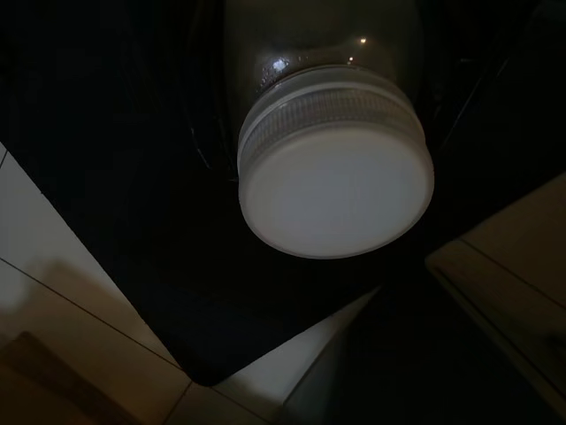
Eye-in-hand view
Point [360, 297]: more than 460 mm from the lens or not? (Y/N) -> Y
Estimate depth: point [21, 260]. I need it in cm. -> 76.6 cm
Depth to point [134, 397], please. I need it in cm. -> 80.4 cm
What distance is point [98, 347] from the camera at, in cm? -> 79.1 cm
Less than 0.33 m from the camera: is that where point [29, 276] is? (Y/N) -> N
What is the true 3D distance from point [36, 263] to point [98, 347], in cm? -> 23.1 cm
